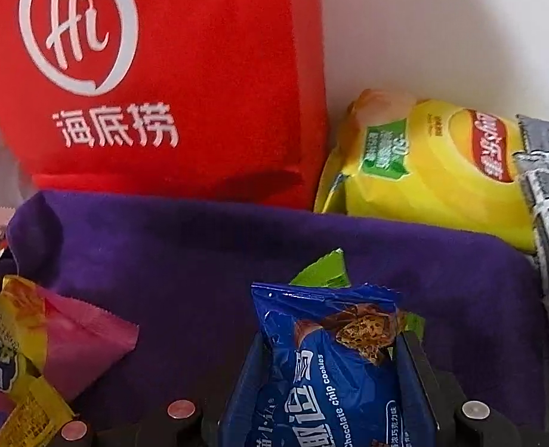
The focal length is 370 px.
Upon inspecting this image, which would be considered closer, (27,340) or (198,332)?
(27,340)

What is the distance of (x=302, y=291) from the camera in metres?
0.125

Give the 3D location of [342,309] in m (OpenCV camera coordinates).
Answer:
(0.022, 0.028, 0.119)

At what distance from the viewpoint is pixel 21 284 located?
0.173 m

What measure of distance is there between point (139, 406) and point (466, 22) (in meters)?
0.320

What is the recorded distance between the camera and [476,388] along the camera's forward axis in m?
0.139

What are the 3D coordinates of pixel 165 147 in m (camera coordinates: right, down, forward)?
(-0.060, -0.041, 0.193)

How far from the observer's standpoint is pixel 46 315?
6.69 inches

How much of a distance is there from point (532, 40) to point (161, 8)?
0.250 meters

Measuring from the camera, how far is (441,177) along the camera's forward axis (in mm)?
198

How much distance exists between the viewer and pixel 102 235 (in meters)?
0.244

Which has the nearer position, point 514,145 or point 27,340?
point 27,340

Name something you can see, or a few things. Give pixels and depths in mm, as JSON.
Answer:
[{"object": "blue chocolate chip cookie packet", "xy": [327, 377], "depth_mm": 97}, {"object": "pink-yellow packet", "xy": [29, 354], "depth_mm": 141}, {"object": "yellow chips bag", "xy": [429, 180], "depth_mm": 197}]

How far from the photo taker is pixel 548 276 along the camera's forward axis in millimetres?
166

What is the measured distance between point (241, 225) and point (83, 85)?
0.122 metres

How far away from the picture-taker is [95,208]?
23.7cm

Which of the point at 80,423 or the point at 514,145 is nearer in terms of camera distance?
the point at 80,423

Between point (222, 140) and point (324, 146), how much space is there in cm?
7.9
